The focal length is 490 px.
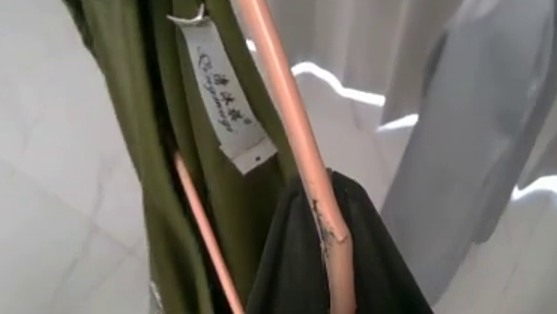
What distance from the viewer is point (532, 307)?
109.1 centimetres

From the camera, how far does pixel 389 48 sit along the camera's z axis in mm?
1386

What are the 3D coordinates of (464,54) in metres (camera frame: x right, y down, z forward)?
(0.129, -0.070, 0.339)

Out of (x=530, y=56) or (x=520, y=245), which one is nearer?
(x=530, y=56)

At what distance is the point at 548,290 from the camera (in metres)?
1.118

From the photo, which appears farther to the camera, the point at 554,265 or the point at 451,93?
the point at 554,265

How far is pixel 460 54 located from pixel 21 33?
183.0 cm

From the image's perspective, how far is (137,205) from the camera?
1289mm

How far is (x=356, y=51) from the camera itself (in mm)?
1464

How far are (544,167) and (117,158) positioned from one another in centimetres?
116.8

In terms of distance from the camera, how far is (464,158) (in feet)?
1.282

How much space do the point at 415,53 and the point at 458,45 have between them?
40.54 inches

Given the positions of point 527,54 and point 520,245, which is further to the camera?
point 520,245

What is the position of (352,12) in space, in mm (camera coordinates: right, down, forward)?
(206, -399, 1380)

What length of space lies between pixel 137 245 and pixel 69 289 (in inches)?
7.36

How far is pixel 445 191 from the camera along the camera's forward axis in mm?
421

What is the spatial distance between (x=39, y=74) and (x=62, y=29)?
0.252 metres

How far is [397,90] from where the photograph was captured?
1.411 m

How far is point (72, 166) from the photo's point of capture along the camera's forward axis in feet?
4.510

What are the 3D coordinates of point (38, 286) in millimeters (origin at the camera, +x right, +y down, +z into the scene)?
(-571, 307, 1123)

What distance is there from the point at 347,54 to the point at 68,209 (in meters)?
0.914
